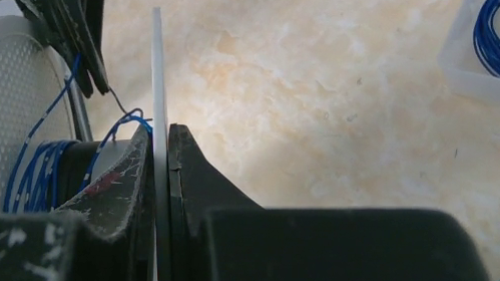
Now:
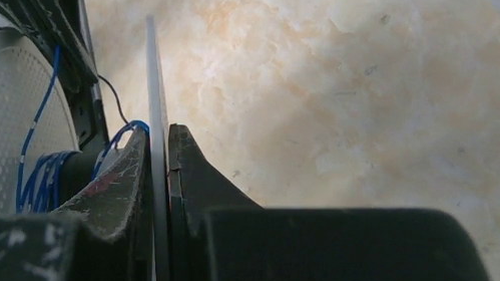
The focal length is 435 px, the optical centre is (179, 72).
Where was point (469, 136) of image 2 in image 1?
[428, 164]
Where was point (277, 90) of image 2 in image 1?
[273, 134]
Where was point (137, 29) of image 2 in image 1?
[134, 84]
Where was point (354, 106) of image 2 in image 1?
[340, 145]
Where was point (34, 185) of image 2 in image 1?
moved
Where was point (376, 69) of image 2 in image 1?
[355, 117]
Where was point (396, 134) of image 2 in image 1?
[374, 165]
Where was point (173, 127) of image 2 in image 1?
on the gripper
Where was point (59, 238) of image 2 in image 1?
on the gripper
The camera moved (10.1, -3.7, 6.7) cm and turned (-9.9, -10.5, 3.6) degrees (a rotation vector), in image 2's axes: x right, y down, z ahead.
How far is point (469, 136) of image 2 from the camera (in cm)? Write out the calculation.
In image 1: (428, 164)
Lens distortion: small
Without the rotation = (428, 164) rotated by (9.9, 10.5, -3.6) degrees = (545, 74)
Shift in x = 545 − 469 = 76 px
Pixels from centre = 545 − 179 = 366 px
Depth = (focal length × move right − pixels from centre × move ahead) / shift = (435 × 10.1 − 366 × 6.7) / 76 = (4393.5 − 2452.2) / 76 = 1941.3 / 76 = 25.5 cm
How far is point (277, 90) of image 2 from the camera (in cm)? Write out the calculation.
In image 1: (273, 134)
Lens distortion: small
Without the rotation = (273, 134) rotated by (9.9, 10.5, -3.6) degrees = (361, 51)
Shift in x = 361 − 277 = 84 px
Pixels from centre = 361 − 179 = 182 px
Depth = (focal length × move right − pixels from centre × move ahead) / shift = (435 × 10.1 − 182 × 6.7) / 84 = (4393.5 − 1219.4) / 84 = 3174.1 / 84 = 37.8 cm
